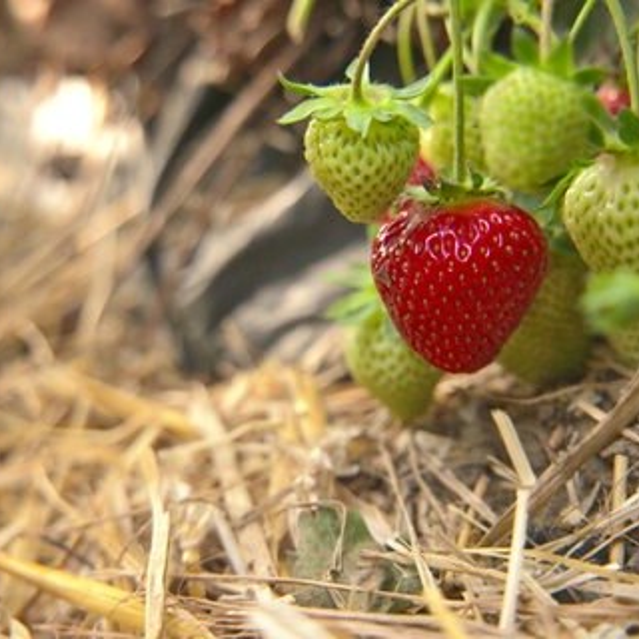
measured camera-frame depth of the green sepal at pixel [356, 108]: 37 centimeters
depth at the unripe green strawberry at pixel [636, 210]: 37 centimeters
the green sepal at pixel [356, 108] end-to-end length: 3 centimeters
